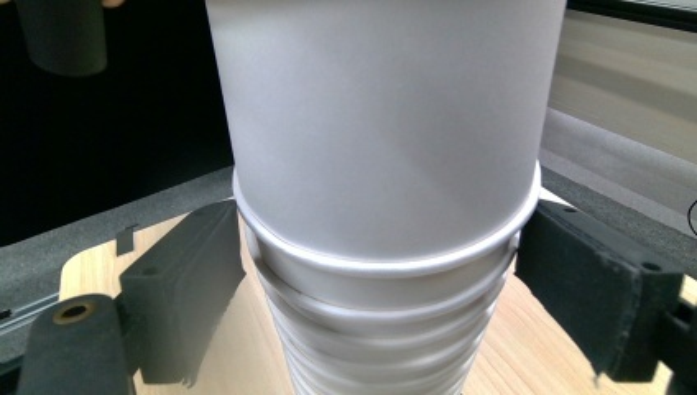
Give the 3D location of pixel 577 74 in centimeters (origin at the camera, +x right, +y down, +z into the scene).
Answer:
(89.3, -47.3, 137.8)

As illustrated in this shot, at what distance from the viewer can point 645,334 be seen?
0.216ft

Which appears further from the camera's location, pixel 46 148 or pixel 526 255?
pixel 46 148

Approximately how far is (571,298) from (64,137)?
148.9 centimetres

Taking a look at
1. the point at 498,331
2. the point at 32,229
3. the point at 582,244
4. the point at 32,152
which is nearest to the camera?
the point at 582,244

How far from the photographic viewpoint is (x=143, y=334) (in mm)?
65

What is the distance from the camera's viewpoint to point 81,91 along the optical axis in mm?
1134

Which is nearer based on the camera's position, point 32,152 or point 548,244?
point 548,244

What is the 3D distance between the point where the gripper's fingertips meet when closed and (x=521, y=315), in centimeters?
31.0

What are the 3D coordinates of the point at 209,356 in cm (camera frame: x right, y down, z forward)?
(-13.3, 15.3, 34.0)

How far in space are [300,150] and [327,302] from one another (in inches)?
1.38

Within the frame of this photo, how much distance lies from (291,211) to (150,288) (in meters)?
0.028

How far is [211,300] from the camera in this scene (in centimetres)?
7.8

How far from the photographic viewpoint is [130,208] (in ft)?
4.907

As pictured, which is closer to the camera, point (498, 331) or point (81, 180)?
point (498, 331)

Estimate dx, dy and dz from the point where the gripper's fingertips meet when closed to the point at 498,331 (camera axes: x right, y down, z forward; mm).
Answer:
(136, 123, 228)

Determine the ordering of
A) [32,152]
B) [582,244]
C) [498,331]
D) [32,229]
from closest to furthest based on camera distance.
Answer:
1. [582,244]
2. [498,331]
3. [32,152]
4. [32,229]

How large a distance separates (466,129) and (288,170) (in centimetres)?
3.1

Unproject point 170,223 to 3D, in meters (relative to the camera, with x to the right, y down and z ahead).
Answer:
(-0.242, 0.036, 0.486)

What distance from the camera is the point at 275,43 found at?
0.176 feet

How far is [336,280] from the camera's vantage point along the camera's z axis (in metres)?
0.073

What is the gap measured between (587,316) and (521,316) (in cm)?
31.6

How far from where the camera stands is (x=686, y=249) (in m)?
1.220

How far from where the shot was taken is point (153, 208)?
1.492m

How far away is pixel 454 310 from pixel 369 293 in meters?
0.021

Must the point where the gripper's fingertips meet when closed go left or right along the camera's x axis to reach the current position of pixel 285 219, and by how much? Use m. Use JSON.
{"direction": "left", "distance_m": 0.021}

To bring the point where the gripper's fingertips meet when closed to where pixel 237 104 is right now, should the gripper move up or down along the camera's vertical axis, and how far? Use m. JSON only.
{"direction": "up", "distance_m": 0.024}
